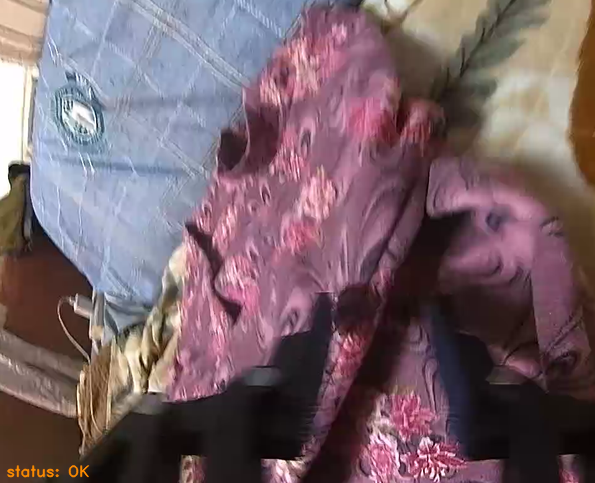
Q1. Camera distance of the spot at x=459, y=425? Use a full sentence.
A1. In camera coordinates, the spot at x=459, y=425 has a depth of 7.5 centimetres.

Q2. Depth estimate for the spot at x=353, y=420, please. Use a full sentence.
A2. In this image, the depth of the spot at x=353, y=420 is roughly 15.8 centimetres.

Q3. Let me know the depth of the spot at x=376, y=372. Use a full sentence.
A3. Looking through the camera, the spot at x=376, y=372 is about 15.1 centimetres away.

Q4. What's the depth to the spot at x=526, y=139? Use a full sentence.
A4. Judging by eye, the spot at x=526, y=139 is 12.2 centimetres from the camera.

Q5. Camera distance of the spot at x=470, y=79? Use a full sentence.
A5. The camera is separated from the spot at x=470, y=79 by 15.8 centimetres.

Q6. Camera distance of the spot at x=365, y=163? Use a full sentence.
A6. In this image, the depth of the spot at x=365, y=163 is roughly 14.8 centimetres.

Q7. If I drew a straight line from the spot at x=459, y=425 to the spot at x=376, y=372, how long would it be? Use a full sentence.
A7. A string stretched from the spot at x=459, y=425 to the spot at x=376, y=372 would measure 7.7 centimetres.

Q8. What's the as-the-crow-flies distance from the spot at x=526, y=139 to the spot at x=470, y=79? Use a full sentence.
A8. The spot at x=470, y=79 lies at a distance from the spot at x=526, y=139 of about 5.4 centimetres.

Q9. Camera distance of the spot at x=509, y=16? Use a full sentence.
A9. The z-distance from the camera to the spot at x=509, y=16 is 14.5 centimetres.

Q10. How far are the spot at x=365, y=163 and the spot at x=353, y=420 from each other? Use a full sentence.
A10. The spot at x=365, y=163 and the spot at x=353, y=420 are 11.3 centimetres apart.

